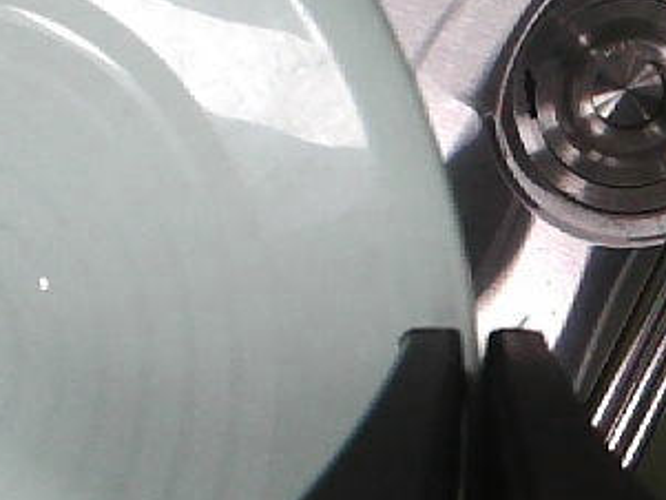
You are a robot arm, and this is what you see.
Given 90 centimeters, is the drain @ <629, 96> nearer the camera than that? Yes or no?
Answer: yes
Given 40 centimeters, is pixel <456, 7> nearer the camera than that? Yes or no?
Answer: no
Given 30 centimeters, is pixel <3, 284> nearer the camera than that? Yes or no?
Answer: yes
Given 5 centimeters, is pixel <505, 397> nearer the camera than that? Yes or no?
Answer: no
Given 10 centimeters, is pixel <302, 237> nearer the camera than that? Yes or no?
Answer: no
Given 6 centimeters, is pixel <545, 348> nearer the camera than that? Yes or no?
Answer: no
